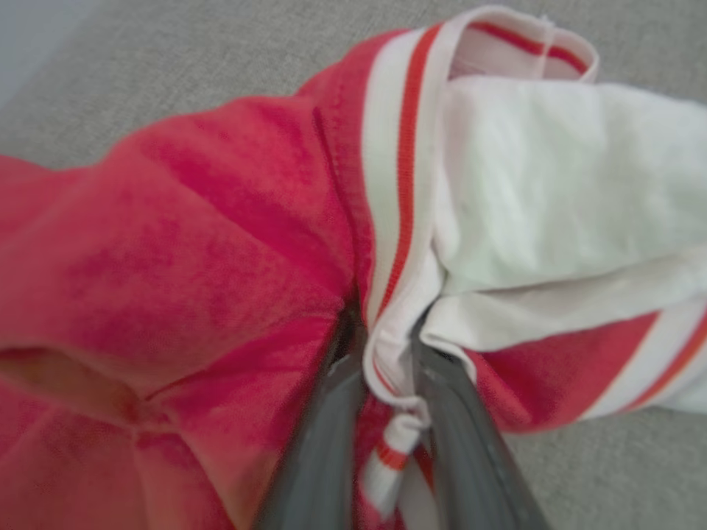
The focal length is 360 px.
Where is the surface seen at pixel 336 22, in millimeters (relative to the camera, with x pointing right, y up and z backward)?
(-7, 96, -141)

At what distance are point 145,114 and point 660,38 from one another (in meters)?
0.197

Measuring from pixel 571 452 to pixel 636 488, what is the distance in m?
0.019

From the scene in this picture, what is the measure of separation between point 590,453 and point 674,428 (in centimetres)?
2.5

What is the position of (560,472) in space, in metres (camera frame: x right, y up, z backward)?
(0.051, -0.052, -0.085)

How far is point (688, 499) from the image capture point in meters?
0.082

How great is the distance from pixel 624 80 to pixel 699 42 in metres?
0.042

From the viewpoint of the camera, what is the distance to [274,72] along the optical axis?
13.9 cm

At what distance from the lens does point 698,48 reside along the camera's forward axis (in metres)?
0.118

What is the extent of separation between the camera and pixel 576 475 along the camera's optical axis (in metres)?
0.085

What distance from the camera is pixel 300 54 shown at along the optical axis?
14.0cm

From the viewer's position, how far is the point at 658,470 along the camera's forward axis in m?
0.084

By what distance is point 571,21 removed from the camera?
0.125 metres

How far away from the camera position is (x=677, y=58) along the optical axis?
11.7 centimetres

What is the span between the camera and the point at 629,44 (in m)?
0.120

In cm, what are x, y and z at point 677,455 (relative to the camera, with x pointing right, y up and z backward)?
(8.4, -5.0, -8.4)
